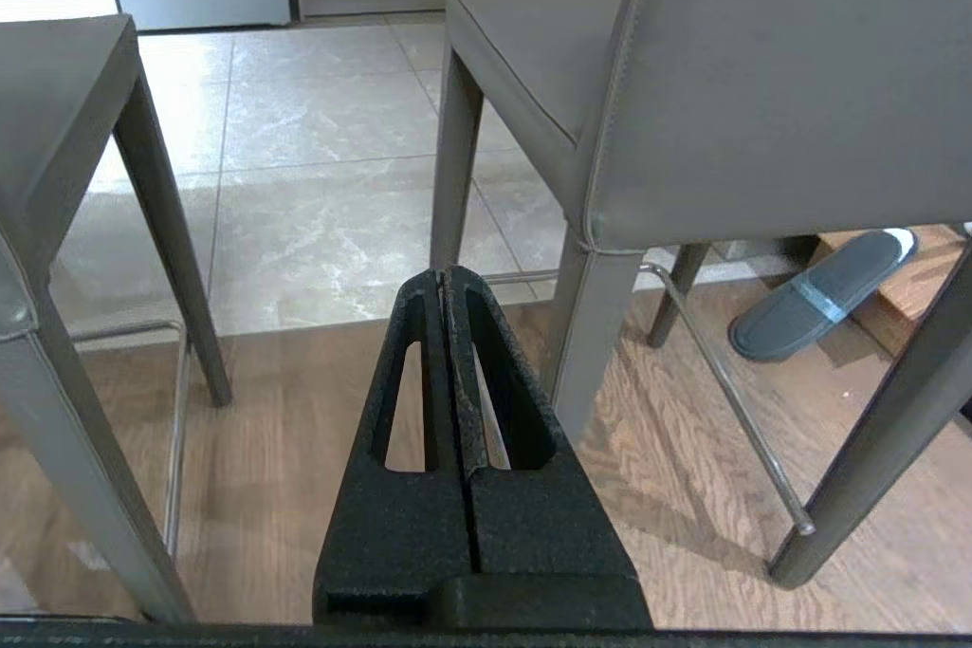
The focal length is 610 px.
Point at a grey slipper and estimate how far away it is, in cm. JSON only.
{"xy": [811, 303], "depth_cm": 96.0}
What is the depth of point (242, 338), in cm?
103.9
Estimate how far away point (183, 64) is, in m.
1.98
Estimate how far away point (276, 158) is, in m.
1.50
